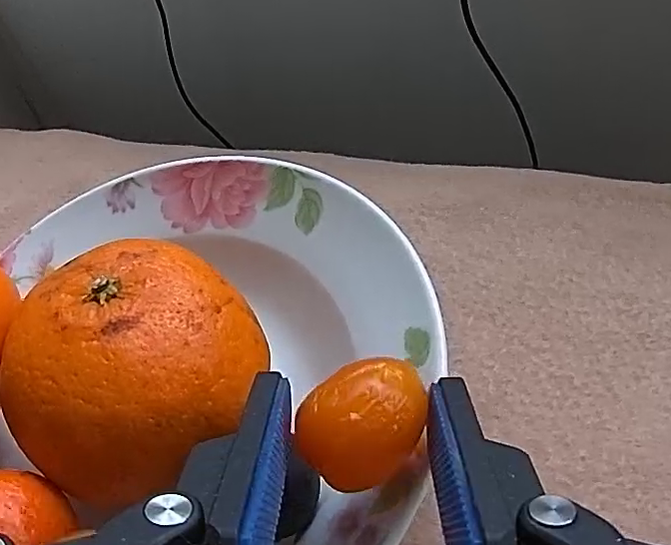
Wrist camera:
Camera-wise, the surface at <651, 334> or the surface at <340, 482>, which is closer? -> the surface at <340, 482>
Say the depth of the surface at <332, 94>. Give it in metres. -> approximately 0.397 metres
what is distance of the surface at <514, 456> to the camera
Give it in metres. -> approximately 0.095 metres
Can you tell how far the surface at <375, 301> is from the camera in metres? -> approximately 0.167 metres
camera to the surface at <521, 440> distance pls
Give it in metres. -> approximately 0.157 metres
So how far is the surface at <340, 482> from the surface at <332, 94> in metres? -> approximately 0.324 metres
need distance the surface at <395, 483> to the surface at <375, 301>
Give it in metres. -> approximately 0.055 metres
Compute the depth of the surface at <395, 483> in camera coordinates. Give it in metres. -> approximately 0.128 metres
